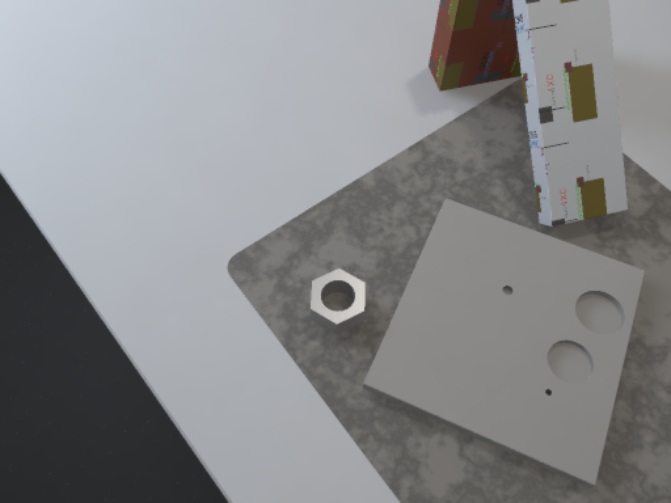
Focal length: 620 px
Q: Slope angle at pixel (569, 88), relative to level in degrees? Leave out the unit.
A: 40
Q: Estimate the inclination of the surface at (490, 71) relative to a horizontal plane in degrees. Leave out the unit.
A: 90
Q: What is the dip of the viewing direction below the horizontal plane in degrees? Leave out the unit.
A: 61
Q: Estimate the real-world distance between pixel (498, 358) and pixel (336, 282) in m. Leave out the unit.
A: 0.127
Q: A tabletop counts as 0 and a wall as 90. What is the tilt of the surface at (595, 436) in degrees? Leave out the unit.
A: 0
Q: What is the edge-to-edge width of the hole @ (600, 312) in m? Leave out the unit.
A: 0.035
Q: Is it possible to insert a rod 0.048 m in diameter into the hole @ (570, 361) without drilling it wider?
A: nope
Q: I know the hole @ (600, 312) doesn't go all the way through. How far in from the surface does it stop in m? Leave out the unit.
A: 0.006
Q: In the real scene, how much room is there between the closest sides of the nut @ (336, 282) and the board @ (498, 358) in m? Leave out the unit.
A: 0.019
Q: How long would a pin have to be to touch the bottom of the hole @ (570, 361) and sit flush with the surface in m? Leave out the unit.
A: 0.005
